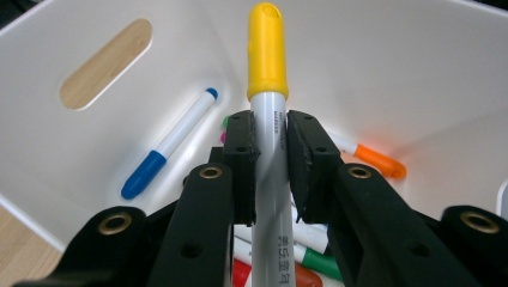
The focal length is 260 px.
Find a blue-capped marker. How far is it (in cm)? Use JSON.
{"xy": [167, 144], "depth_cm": 23.9}
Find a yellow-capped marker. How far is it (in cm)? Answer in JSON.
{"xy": [267, 108], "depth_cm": 11.1}
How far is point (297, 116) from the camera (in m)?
0.109
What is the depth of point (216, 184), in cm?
7.2
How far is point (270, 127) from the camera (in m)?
0.107
